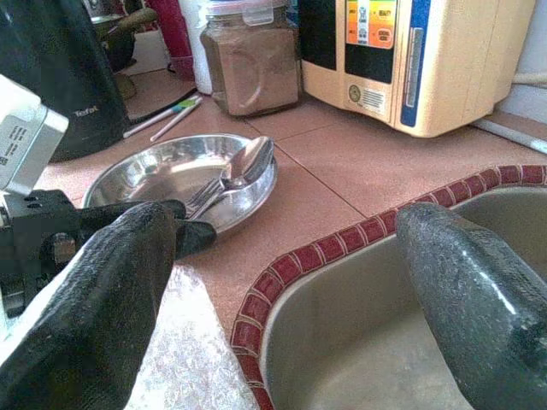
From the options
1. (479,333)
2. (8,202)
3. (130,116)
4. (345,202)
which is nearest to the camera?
(479,333)

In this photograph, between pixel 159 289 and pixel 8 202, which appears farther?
pixel 8 202

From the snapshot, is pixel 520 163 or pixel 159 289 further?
pixel 520 163

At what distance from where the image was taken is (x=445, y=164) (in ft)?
1.08

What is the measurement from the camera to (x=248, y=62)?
0.43m

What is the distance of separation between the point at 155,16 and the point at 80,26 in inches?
6.93

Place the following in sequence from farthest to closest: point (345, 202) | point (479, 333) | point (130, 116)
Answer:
point (130, 116), point (345, 202), point (479, 333)

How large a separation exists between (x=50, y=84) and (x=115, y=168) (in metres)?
0.17

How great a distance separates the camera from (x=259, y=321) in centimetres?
21.6

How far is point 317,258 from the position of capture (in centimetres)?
25.6

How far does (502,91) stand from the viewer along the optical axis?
1.196ft

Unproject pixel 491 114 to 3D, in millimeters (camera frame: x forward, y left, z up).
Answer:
(398, -263, 99)

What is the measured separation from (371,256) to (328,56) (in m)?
0.26

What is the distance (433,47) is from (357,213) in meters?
0.16

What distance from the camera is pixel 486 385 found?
63 millimetres

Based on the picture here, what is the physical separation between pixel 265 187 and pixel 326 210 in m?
0.06

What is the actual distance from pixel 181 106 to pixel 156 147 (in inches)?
8.29

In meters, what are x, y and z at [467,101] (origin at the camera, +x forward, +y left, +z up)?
(0.329, -0.193, 0.096)

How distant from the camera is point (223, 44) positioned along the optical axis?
0.42 m

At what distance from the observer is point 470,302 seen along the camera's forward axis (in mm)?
66

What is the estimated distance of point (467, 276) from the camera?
0.219 ft

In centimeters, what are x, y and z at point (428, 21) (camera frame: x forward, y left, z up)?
(28.1, -13.2, 14.8)

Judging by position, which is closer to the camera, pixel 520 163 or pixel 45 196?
pixel 45 196
